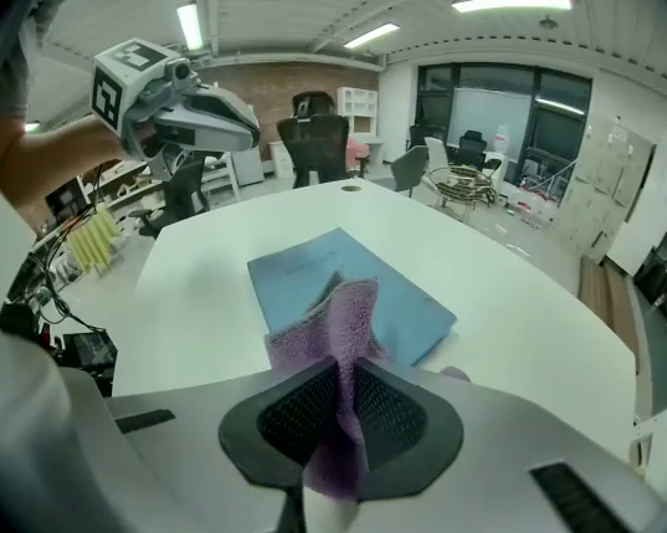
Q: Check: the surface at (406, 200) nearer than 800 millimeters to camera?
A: Yes
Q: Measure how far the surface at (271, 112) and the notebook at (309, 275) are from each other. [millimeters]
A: 4692
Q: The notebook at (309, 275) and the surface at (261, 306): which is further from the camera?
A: notebook at (309, 275)
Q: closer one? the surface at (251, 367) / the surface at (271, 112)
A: surface at (251, 367)
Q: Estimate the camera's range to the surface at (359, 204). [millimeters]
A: 408
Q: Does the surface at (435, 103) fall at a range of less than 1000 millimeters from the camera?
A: No
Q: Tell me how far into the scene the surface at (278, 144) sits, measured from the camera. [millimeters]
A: 3304
